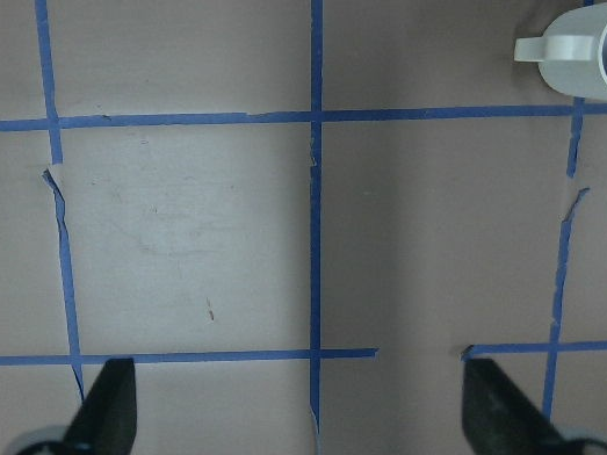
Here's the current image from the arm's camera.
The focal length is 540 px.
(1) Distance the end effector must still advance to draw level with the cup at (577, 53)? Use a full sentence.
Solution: The approach depth from the fingertips to the cup at (577, 53) is about 25.7 centimetres.
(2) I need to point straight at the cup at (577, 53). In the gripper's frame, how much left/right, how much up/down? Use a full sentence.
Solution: It's 22.6 centimetres to the right and 12.2 centimetres up in the gripper's frame.
